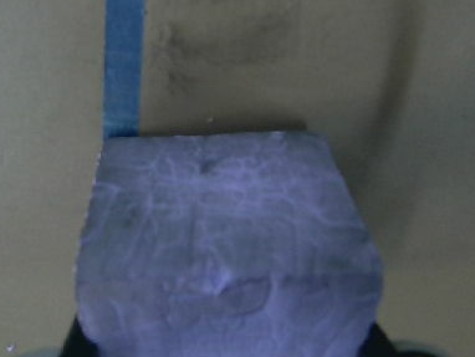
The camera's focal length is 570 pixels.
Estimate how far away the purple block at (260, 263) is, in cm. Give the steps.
Physical span ≈ 6.2 cm
Endpoints: (77, 263), (381, 263)
Span in pixels = 381 - 77 = 304 px
Distance from the camera = focal length · physical span / span in pixels = 570 · 6.2 / 304 = 11.6 cm
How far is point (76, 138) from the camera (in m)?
0.164
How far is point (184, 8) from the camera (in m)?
0.150
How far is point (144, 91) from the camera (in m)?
0.159
